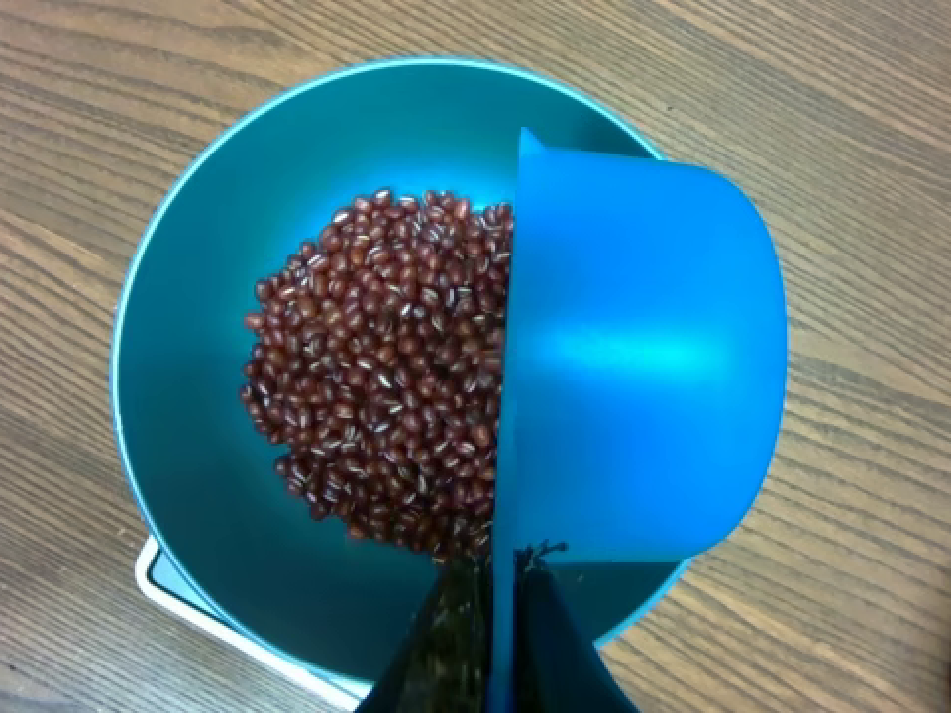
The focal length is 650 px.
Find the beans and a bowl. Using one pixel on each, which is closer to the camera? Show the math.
Beans: pixel (379, 377), depth ≈ 20.6 cm
Bowl: pixel (201, 436), depth ≈ 18.6 cm
Compare the depths: 18.6 < 20.6
Closer to the camera: bowl
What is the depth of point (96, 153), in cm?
26.2
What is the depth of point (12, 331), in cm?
25.9
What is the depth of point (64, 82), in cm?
26.2
